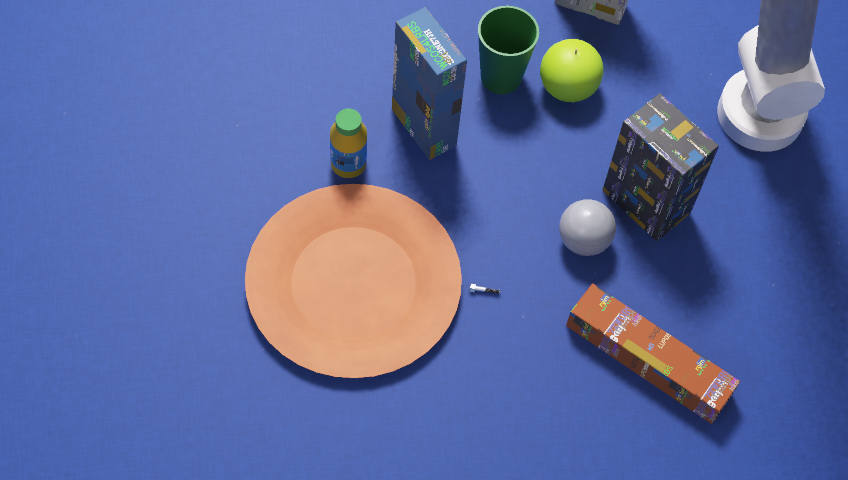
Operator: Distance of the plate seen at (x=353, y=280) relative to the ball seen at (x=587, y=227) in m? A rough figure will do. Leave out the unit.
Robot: 0.3
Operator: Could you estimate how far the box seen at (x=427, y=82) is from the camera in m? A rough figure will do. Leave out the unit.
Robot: 1.7
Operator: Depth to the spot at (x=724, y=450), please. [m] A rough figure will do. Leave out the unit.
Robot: 1.6
